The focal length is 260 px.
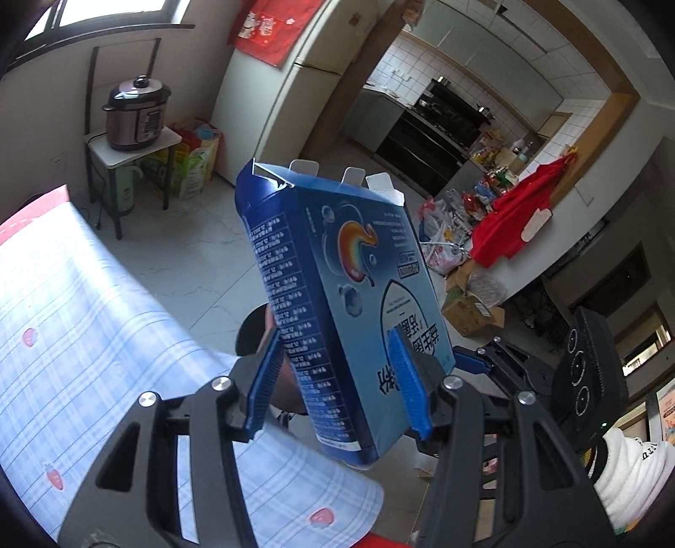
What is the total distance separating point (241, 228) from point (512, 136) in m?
3.363

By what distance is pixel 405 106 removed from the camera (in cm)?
243.4

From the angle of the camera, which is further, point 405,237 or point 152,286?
point 152,286

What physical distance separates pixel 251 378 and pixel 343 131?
3.024m

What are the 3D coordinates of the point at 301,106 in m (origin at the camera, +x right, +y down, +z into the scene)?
(-0.198, -0.902, 1.215)

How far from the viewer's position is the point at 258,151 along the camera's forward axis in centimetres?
126.3

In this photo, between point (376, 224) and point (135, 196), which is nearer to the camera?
point (376, 224)

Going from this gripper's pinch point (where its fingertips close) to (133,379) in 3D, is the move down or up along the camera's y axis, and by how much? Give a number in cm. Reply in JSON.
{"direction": "down", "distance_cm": 6.9}

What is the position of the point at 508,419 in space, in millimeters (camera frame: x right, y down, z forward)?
(55, 48, 60)

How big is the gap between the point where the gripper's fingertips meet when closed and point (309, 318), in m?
0.037

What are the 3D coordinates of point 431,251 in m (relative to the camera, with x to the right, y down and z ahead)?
(0.749, -0.157, 1.990)

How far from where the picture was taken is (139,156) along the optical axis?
72.7 cm

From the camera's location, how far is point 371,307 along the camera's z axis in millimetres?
116

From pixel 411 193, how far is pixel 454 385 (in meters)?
3.043

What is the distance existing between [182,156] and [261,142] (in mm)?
437

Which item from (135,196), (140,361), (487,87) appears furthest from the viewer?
(487,87)

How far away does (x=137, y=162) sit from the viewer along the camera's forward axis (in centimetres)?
92.1

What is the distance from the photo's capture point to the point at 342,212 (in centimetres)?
12.0

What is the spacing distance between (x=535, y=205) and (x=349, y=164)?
1.816 m

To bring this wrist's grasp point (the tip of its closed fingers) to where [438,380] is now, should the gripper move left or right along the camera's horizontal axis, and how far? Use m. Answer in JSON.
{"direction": "right", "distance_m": 0.035}

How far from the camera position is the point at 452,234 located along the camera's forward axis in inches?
78.50

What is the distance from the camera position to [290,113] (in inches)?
46.86

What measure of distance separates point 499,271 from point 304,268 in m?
1.974

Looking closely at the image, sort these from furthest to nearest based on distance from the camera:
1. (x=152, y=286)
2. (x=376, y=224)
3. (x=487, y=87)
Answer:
(x=487, y=87) > (x=152, y=286) > (x=376, y=224)

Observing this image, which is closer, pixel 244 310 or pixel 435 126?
pixel 244 310

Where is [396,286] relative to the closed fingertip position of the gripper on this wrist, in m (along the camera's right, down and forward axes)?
(0.032, -0.027, 0.006)

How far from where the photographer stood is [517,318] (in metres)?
2.512
